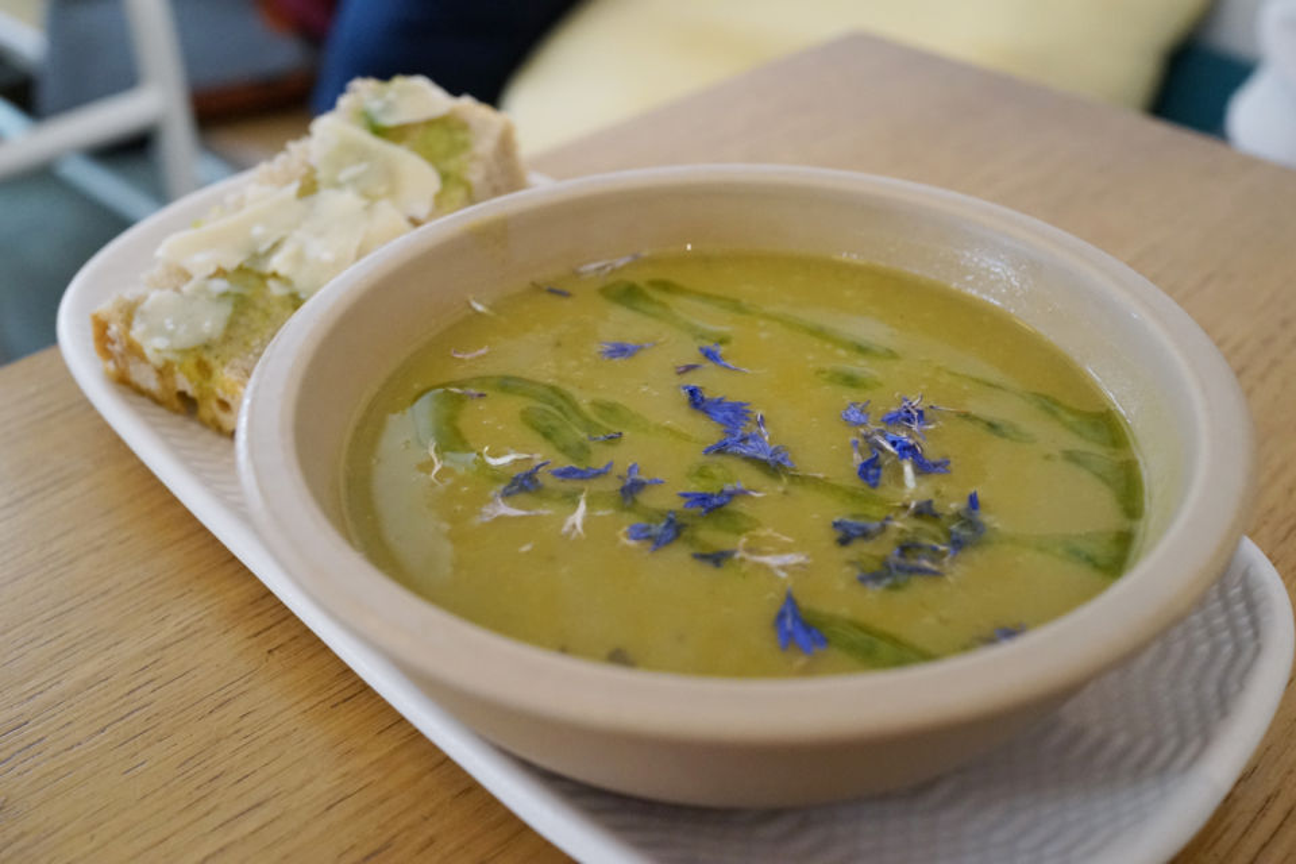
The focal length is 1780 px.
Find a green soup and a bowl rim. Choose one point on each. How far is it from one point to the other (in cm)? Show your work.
Green soup: pixel (743, 467), depth ≈ 33.0 cm
Bowl rim: pixel (755, 699), depth ≈ 25.6 cm
Gap in the image plane ≈ 3.2 cm
Depth gap = 33.0 − 25.6 = 7.4 cm
Total distance = √(gap in the image plane² + depth gap²) = √(3.2² + 7.4²) = 8.1 cm
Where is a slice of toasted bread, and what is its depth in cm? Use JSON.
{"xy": [299, 236], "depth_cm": 41.1}
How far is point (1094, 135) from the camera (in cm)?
53.2
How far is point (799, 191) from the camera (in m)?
0.384
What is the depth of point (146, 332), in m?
0.385
